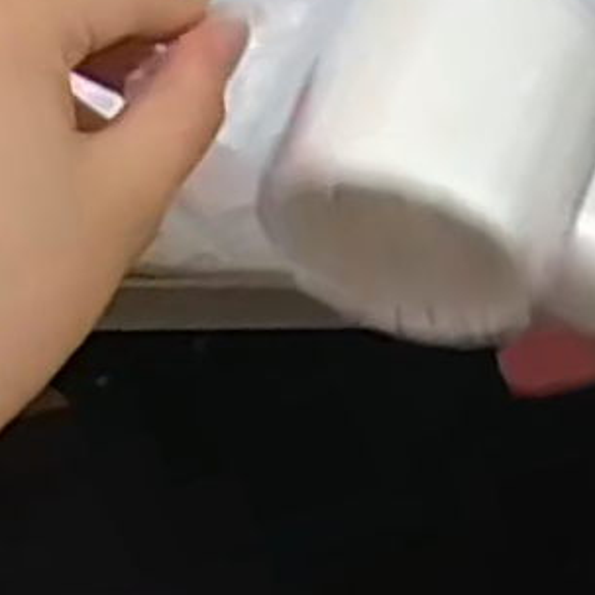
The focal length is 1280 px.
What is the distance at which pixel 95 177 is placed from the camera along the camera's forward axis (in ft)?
0.750

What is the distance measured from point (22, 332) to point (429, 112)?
7.8 centimetres

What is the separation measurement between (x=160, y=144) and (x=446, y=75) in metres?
0.057

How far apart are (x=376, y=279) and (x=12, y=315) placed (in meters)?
0.069

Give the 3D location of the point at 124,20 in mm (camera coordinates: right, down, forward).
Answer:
(-33, -54, 253)

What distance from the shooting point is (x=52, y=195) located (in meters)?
0.221

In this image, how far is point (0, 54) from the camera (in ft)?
0.728

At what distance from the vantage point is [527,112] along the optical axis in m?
0.224

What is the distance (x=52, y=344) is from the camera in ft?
0.734

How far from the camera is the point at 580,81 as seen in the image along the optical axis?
230mm

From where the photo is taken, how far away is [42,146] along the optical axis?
0.730 feet

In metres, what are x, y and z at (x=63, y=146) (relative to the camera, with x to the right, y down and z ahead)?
(-0.040, -0.026, 0.226)

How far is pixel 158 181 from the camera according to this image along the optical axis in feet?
0.791

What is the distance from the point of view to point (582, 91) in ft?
0.754

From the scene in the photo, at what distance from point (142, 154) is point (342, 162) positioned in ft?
0.143

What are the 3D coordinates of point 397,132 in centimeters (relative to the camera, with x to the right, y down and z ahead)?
(1.7, -2.8, 21.6)

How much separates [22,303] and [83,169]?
27mm
